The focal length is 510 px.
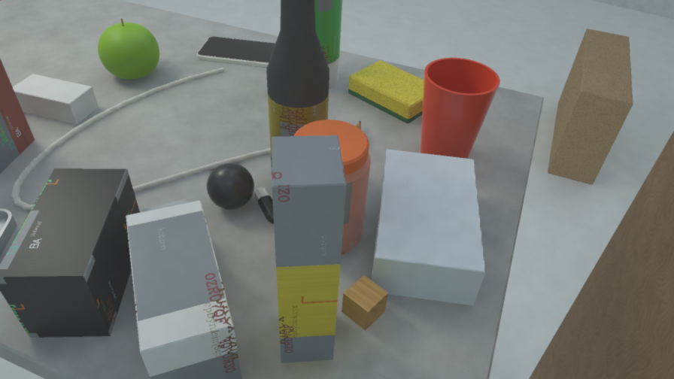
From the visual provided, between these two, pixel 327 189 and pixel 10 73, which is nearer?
pixel 327 189

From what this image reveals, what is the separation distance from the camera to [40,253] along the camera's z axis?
38.6 centimetres

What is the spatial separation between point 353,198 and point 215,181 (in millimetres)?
149

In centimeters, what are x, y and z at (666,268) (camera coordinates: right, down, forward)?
(38.3, 9.2, 59.8)

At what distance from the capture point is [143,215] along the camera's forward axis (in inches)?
16.75

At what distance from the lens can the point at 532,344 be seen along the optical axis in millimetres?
1301

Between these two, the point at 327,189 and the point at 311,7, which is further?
the point at 311,7

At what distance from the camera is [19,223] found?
20.17 inches

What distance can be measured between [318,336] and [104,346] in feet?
0.581

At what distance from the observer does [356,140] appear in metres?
0.444

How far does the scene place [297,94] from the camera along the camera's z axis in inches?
18.62

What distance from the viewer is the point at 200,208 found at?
43.4 cm

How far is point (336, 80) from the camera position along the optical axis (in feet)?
2.422

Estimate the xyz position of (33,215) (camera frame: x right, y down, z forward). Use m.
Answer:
(-0.245, 0.021, 0.415)

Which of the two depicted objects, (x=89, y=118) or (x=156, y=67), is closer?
(x=89, y=118)

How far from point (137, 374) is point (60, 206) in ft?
0.495

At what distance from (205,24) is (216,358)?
0.657 meters
